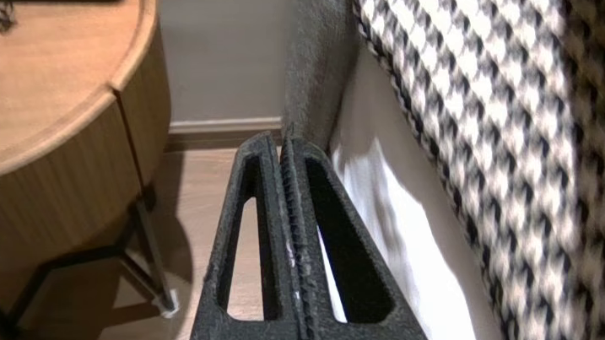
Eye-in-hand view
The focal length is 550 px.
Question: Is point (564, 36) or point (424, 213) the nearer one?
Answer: Point (564, 36).

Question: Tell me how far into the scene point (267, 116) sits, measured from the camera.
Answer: 108.4 cm.

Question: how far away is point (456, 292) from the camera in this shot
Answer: 36.9 cm.

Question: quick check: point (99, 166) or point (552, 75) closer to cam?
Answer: Point (552, 75).

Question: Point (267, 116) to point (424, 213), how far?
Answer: 71.3 cm.

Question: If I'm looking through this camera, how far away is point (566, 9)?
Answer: 34.1 cm.

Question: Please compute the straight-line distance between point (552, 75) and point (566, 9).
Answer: 4.8 cm.

